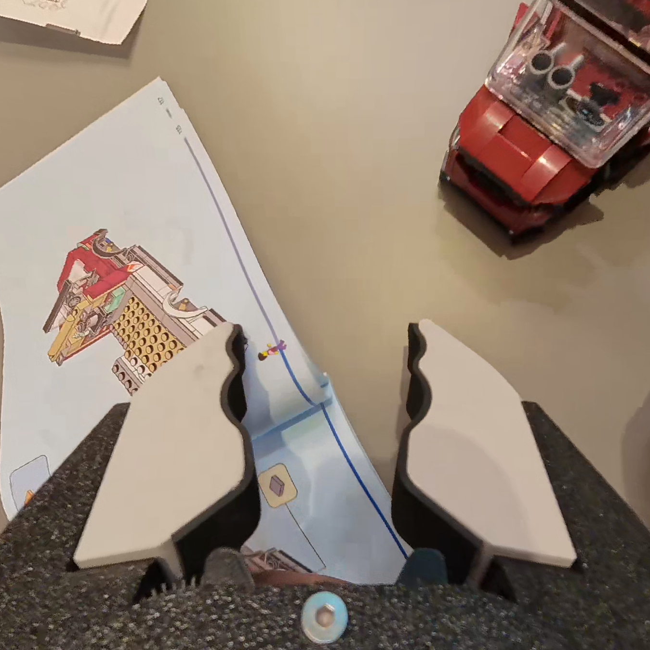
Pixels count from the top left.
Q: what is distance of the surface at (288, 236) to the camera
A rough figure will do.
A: around 18 cm
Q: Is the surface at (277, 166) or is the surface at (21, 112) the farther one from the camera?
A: the surface at (21, 112)
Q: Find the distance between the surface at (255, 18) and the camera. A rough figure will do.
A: around 20 cm
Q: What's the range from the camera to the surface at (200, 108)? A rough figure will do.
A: around 20 cm
